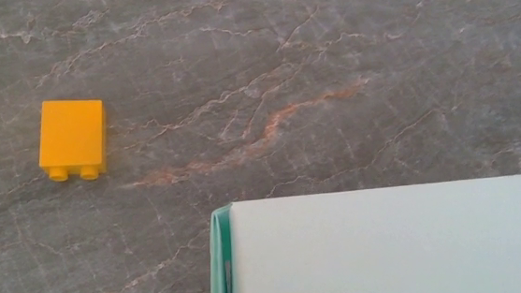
(1) i wonder if the small orange brick located at (73, 137) is wider than 20 millimeters
1: Yes
2: No
Solution: 1
(2) If I'm looking through this camera, how far away is the small orange brick located at (73, 137)?
1: 442 millimeters
2: 197 millimeters
3: 295 millimeters
4: 132 millimeters
Solution: 2
